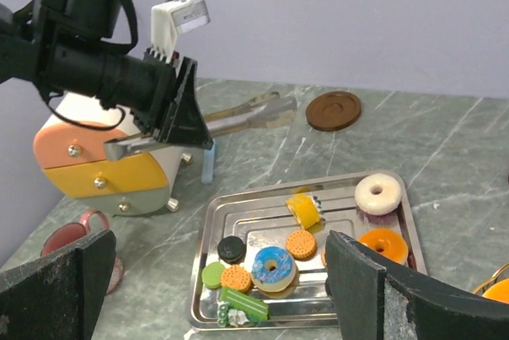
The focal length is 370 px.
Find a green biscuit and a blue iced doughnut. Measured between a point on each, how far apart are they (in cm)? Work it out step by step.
Green biscuit: pixel (212, 271), depth ≈ 59.6 cm
Blue iced doughnut: pixel (275, 265), depth ≈ 55.9 cm
Offset in the image plane ≈ 9.9 cm
Depth offset = 59.6 − 55.9 = 3.7 cm
Total distance = √(offset in the image plane² + depth offset²) = √(9.9² + 3.7²) = 10.6 cm
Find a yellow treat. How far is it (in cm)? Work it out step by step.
Position in the image: (235, 279)
Edge pixels: (221, 273), (251, 282)
Span in the image = √((251 − 221)² + (282 − 273)²) = 31 px
Real span ≈ 4.9 cm
Distance from the camera = focal length × real span ÷ span in the image = 370 × 4.9 ÷ 31 = 58.5 cm
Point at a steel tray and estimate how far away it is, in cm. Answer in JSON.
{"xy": [248, 214], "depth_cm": 65.8}
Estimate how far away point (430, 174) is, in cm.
58.6
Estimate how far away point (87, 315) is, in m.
0.121
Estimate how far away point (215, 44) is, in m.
0.896
